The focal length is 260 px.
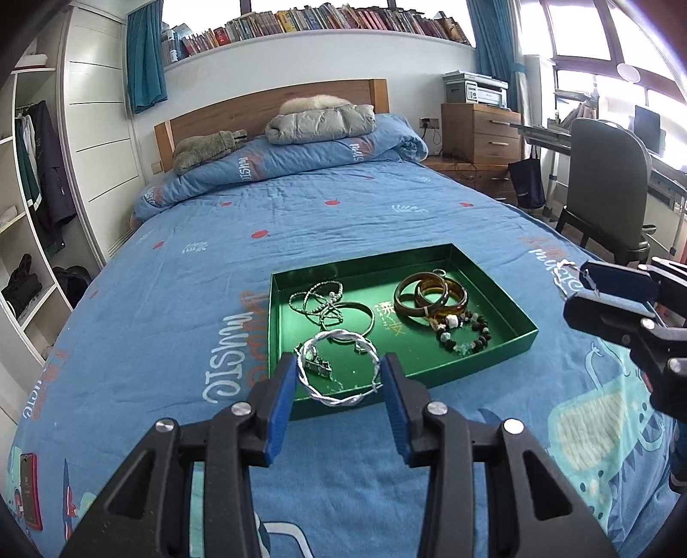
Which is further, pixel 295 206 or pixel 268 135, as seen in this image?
pixel 268 135

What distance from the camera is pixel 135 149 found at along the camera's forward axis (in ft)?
4.042

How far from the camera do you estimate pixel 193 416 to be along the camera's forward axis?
23.3cm

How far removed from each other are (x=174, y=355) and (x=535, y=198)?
1.947 m

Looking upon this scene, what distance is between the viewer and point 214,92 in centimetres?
120.1

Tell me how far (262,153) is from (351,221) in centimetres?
79.3

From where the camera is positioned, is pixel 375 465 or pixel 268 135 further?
pixel 268 135

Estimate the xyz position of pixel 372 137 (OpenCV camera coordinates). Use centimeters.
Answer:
(16.4, -75.8, 115.7)

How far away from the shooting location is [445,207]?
2.153 feet

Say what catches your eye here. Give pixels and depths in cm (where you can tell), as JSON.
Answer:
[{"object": "bed", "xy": [301, 223], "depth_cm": 62.3}, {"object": "chair", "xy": [605, 192]}, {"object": "red phone", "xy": [28, 489]}, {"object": "green tray", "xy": [507, 347], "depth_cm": 23.5}, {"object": "bead bracelet", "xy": [463, 333]}, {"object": "twisted silver bangle", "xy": [339, 401]}]

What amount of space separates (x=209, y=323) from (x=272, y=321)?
12.4 cm

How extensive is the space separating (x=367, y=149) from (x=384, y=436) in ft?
4.144

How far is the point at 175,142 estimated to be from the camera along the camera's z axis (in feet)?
4.214

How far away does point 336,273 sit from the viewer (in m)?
0.401

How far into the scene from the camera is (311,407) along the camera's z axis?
222 millimetres

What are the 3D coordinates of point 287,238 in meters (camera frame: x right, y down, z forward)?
(-0.115, -0.111, 0.564)

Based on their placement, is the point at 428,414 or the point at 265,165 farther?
the point at 265,165

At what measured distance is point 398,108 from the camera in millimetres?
1500
